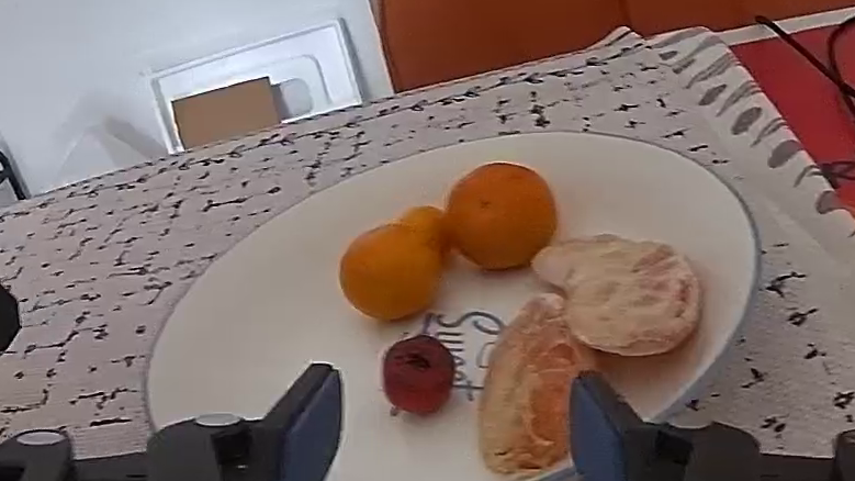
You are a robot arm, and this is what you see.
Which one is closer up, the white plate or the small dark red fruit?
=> the small dark red fruit
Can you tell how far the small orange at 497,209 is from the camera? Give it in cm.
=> ~30.7 cm
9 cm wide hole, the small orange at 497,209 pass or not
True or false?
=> true
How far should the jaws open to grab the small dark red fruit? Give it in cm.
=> ~2.3 cm
